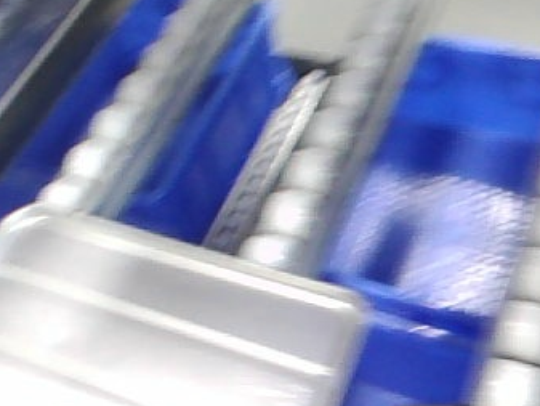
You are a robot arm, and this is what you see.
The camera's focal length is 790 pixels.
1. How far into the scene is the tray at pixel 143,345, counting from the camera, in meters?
About 0.390 meters.
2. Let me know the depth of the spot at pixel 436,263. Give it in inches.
The camera is 39.5 inches from the spot at pixel 436,263.
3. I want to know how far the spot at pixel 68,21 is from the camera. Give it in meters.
That's 0.586 meters.
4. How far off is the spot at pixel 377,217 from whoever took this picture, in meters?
1.060 meters or so.
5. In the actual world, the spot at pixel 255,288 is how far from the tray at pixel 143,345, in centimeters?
About 6.4 centimeters.
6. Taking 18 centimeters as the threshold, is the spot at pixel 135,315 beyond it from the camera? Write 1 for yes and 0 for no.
1
